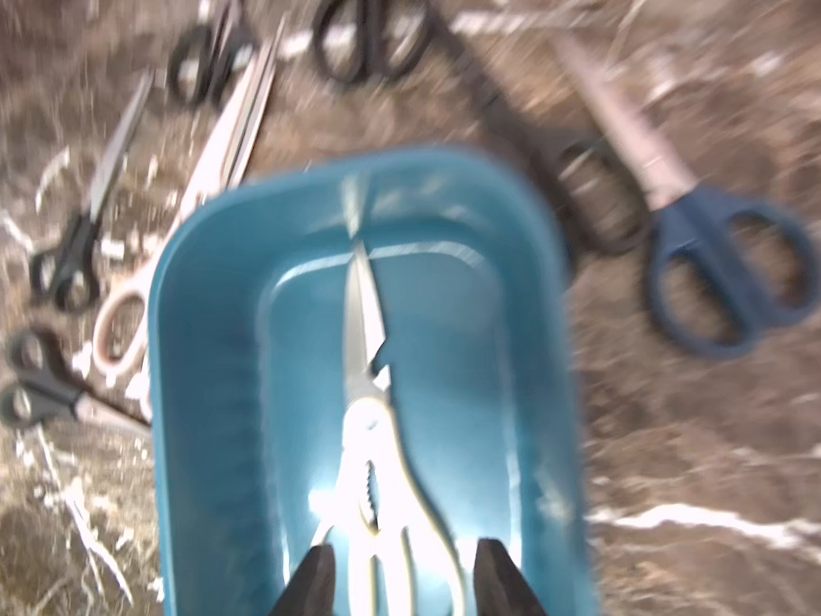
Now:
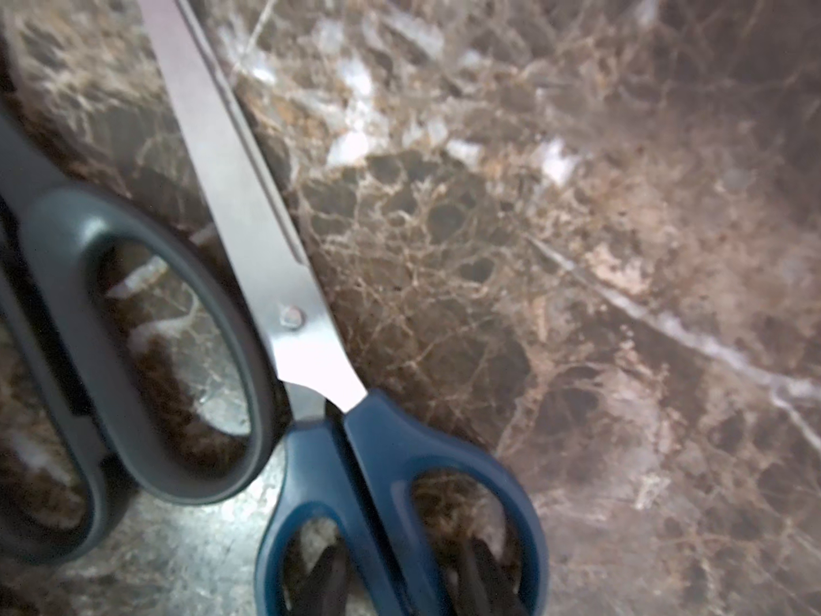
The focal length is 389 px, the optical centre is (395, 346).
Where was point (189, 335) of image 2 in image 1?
[597, 187]
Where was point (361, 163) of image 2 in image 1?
[666, 94]
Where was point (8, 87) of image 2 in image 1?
[513, 110]
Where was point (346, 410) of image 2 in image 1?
[687, 194]
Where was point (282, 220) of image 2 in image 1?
[638, 124]
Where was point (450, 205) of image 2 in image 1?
[713, 99]
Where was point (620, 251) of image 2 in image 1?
[812, 93]
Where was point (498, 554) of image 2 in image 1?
[786, 266]
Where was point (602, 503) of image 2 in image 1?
out of view
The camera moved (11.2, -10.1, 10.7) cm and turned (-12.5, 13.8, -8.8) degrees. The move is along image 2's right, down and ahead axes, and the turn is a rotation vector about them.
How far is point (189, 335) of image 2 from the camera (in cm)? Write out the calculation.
Match in image 1: (597, 187)
Lens distortion: small, but non-square pixels can throw off triangulation
Estimated depth ≈ 8.7 cm
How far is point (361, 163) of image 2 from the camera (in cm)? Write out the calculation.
Match in image 1: (666, 94)
Lens distortion: small, but non-square pixels can throw off triangulation
Estimated depth ≈ 8.2 cm
